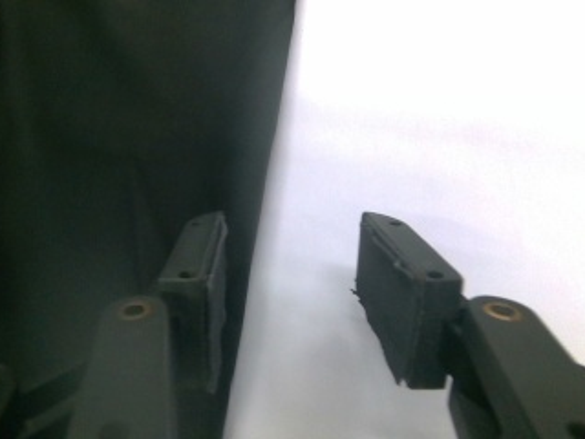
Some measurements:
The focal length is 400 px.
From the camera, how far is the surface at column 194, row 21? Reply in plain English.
Looking through the camera, the surface at column 194, row 21 is about 0.185 m away.
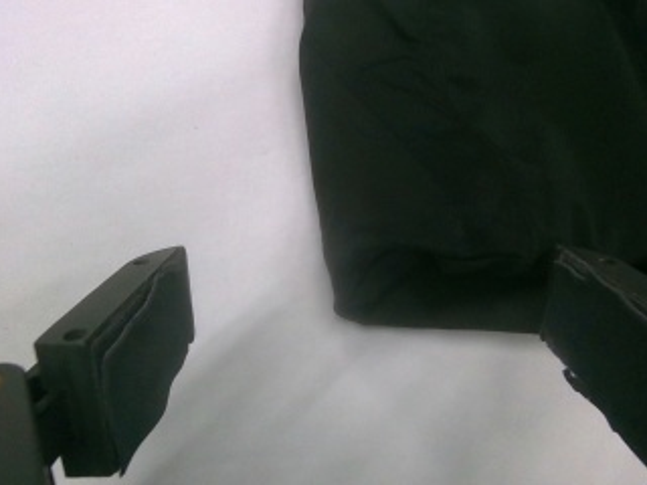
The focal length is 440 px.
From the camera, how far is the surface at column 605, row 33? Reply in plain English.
Looking through the camera, the surface at column 605, row 33 is about 0.203 m away.
